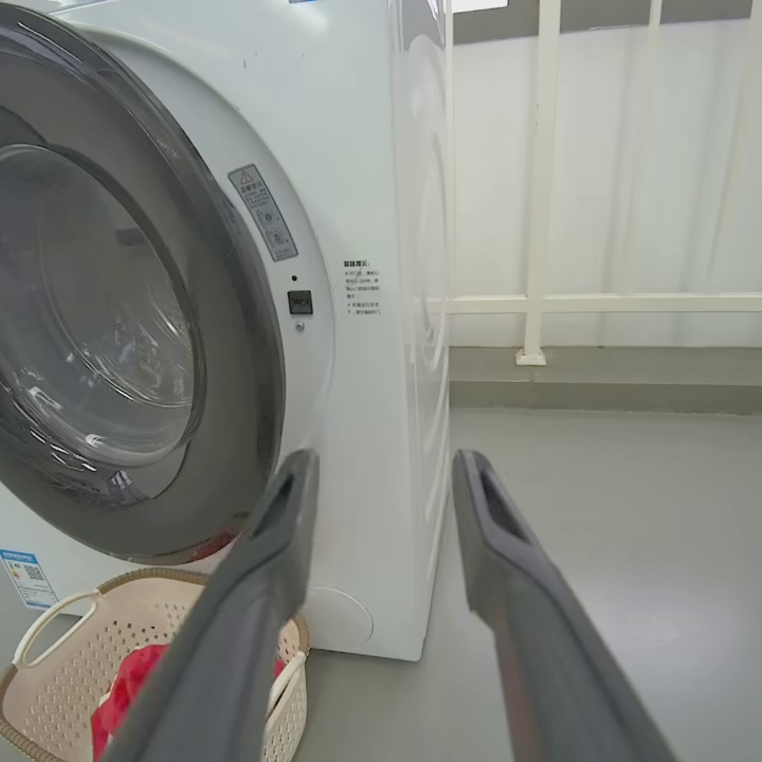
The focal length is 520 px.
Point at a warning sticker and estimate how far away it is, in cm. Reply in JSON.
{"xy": [246, 178], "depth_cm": 43.6}
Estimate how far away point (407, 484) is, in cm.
50.0
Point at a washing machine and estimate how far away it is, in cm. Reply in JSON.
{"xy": [138, 173], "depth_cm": 38.0}
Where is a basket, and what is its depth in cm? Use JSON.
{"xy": [53, 686], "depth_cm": 54.1}
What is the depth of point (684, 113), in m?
1.075
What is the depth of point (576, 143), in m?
1.140
